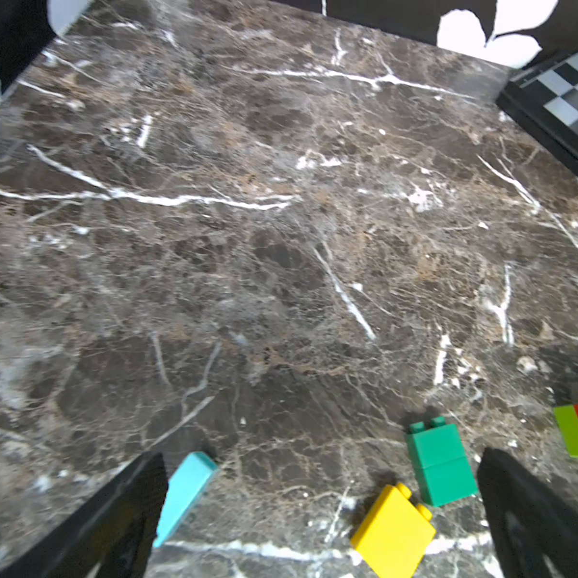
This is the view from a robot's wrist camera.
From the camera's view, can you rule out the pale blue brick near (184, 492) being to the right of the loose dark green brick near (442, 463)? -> yes
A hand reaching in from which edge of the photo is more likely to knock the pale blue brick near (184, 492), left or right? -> left
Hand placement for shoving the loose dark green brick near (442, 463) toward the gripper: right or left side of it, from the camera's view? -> right
